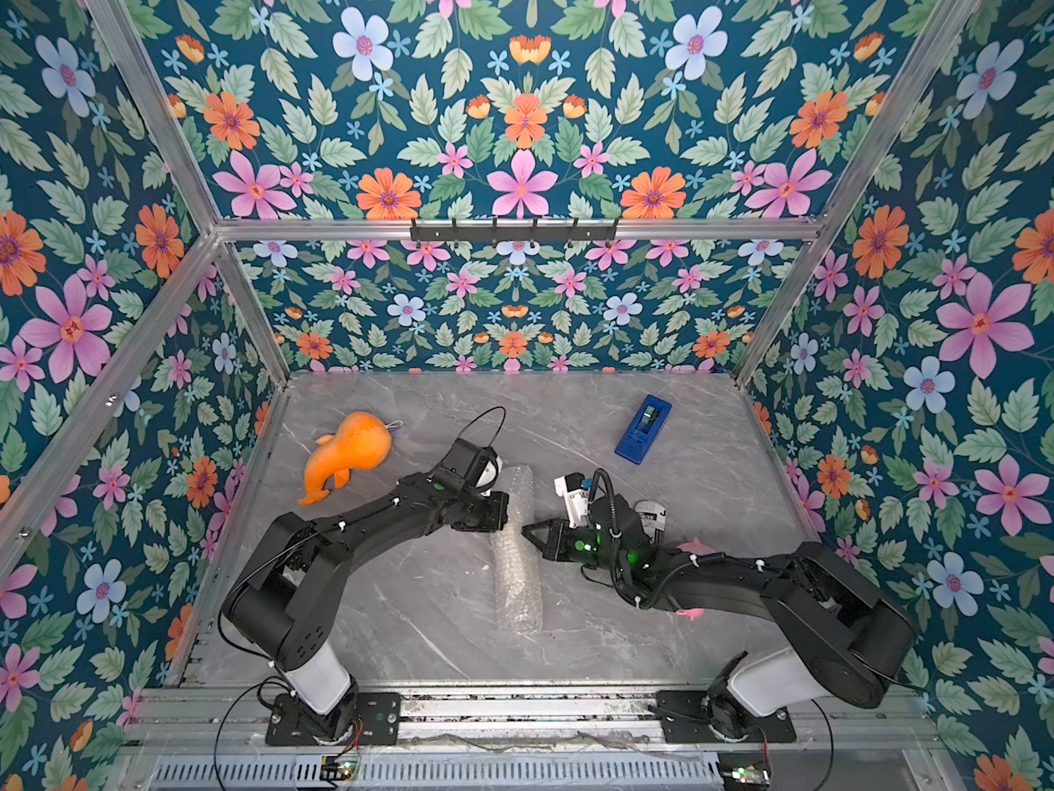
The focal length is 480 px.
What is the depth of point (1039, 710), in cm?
60.5
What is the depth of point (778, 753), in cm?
73.2
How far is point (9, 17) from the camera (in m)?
0.573
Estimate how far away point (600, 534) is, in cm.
69.7
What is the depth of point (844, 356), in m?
0.924
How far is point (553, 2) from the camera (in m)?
0.687
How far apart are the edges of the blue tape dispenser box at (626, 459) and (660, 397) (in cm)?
16.5
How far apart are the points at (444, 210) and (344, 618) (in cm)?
78.2
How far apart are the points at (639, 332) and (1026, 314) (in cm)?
64.7
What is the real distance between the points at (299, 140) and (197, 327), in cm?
39.9
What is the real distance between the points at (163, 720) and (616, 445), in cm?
96.2
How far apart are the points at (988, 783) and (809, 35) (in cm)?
110.1
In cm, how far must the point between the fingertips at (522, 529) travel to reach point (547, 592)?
13.0
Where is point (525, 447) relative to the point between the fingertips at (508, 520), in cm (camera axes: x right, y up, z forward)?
4.8, 12.4, 20.5
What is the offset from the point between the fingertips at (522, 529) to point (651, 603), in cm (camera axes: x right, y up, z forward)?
16.3, -5.6, -19.6
